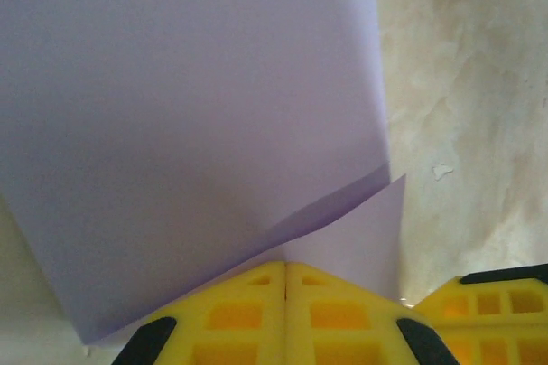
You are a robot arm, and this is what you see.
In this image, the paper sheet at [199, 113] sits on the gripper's left.
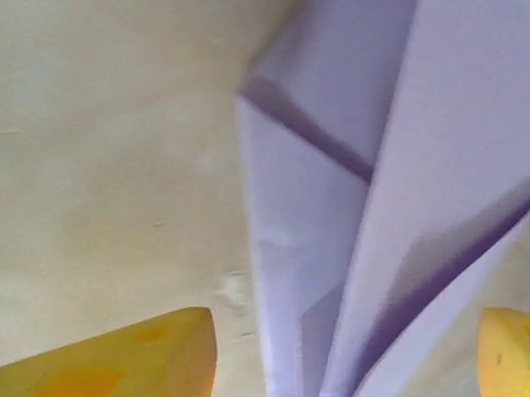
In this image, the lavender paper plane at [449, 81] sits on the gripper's right.
